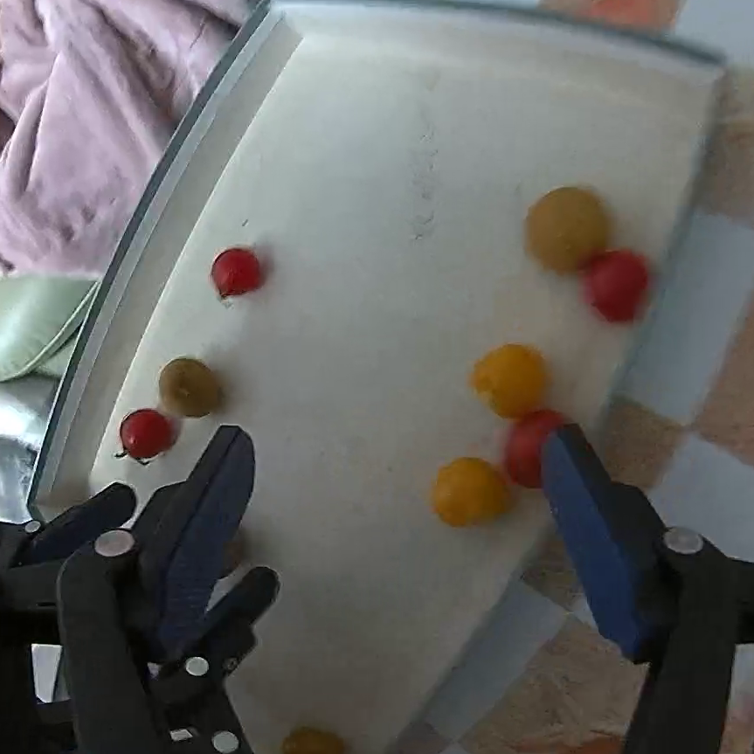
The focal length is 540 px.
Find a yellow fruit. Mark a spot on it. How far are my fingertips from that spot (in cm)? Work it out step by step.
Where the fingertips would meet: pixel (400, 446), depth ≈ 12.9 cm
Yellow fruit: pixel (470, 488), depth ≈ 14.6 cm
Forward = object depth − fingertip depth = 14.6 − 12.9 = 1.7 cm
Right of the fingertips ≈ 2.0 cm
Down from the fingertips ≈ 1.8 cm
Total distance = √(forward² + right² + down²) = √(1.7² + 2.0² + 1.8²) = 3.2 cm
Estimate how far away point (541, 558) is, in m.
0.149
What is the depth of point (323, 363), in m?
0.197
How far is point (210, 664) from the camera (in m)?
0.126
